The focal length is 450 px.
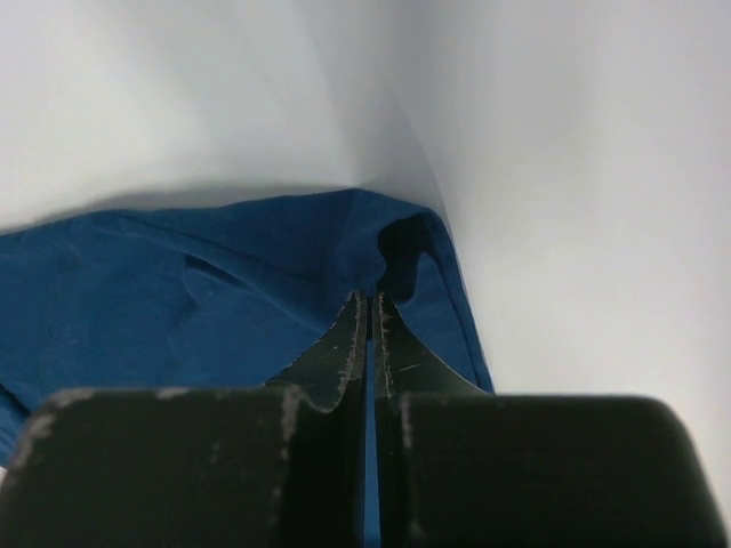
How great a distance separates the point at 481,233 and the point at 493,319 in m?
0.042

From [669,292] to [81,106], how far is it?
256 mm

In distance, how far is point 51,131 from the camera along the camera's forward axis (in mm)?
201

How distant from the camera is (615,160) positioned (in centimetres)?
15.0

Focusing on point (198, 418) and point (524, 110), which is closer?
point (198, 418)

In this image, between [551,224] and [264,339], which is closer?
[551,224]

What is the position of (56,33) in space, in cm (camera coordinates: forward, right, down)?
(17.6, -12.6, -10.4)

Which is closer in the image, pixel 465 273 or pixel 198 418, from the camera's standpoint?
pixel 198 418

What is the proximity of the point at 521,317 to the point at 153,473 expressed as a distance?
177 mm

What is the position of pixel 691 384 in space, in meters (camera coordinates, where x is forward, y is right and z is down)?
(0.186, 0.138, 0.041)

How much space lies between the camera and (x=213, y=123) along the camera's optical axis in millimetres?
180

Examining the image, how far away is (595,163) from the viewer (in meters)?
0.152

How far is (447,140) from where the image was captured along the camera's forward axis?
0.527 ft

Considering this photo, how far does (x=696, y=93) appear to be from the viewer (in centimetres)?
13.4

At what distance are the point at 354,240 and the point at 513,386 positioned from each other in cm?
10.3

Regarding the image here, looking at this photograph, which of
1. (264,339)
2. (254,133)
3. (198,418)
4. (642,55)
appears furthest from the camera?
(264,339)

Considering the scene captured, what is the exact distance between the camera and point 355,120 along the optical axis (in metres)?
0.165

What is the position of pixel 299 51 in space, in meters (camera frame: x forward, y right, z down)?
(0.157, -0.025, -0.085)

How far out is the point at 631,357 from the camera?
0.187 metres

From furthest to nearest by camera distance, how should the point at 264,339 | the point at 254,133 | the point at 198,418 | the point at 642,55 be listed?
the point at 264,339
the point at 254,133
the point at 642,55
the point at 198,418

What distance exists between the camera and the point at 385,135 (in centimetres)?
16.5

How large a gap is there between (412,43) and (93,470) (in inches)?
6.01

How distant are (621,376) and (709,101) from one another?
114mm
